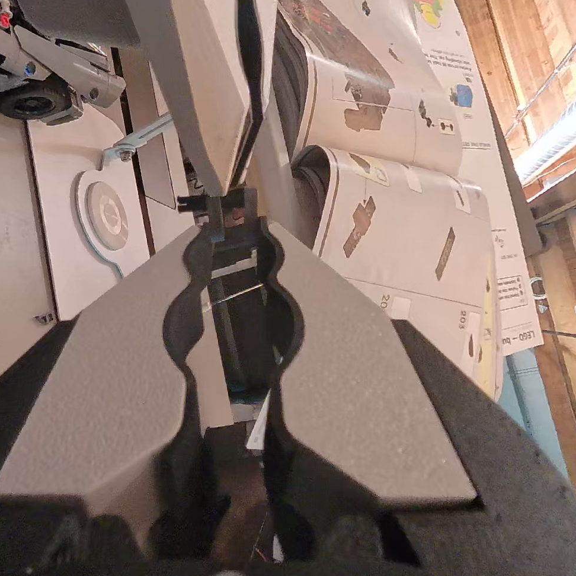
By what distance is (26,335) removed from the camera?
0.292 m

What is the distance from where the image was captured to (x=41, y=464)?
0.064 meters

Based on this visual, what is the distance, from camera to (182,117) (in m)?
0.115

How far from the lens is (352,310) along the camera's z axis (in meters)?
0.099

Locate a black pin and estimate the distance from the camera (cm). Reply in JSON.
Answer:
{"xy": [189, 202], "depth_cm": 16.1}

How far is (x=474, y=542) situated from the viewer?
6.3cm

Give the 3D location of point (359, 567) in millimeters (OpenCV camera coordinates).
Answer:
(7, 31, 55)

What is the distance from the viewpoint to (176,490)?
74mm

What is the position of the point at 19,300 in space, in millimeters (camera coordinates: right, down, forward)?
(-174, 8, 291)

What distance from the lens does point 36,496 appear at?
2.39 inches

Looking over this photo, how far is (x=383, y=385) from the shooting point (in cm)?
8.3

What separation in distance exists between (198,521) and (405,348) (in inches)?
17.43
